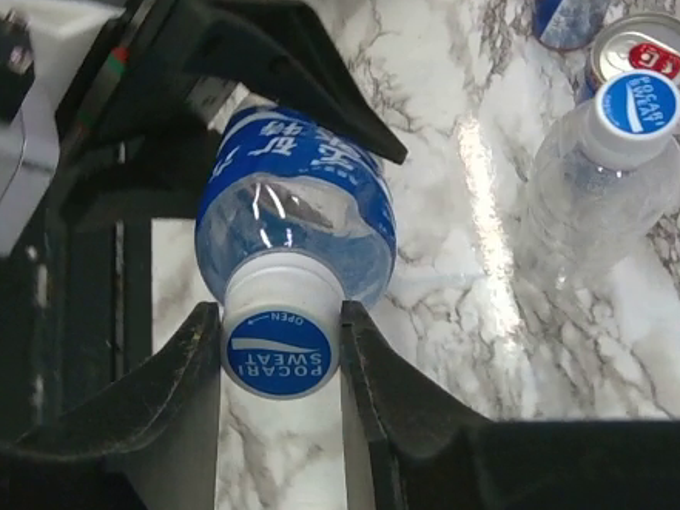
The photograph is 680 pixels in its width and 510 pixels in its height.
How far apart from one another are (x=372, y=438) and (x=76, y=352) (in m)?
0.472

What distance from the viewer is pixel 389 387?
9.2 centimetres

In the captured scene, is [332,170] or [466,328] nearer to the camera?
[332,170]

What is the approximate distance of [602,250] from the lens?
0.985ft

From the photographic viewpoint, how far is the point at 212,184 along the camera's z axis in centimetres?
18.5

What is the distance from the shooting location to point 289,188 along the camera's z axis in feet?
0.565

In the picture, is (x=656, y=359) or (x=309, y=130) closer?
(x=309, y=130)

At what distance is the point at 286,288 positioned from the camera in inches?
5.38

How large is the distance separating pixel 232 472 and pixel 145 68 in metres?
0.327

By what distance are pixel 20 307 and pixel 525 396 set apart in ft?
1.340

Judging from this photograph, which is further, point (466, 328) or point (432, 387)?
point (466, 328)

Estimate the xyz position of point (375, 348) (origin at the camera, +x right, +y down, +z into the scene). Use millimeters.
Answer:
(6, 17, 111)

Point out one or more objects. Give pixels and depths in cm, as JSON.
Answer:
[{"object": "Pocari Sweat cap", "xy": [281, 341], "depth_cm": 13.5}, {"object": "blue-labelled bottle", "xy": [290, 210], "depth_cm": 17.0}]

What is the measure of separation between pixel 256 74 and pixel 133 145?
6.8 cm

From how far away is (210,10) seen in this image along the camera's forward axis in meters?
0.172

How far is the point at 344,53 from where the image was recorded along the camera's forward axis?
501 mm

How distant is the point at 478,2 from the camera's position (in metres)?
0.486

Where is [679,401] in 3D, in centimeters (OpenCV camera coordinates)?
(20.9, 9.0, 38.5)
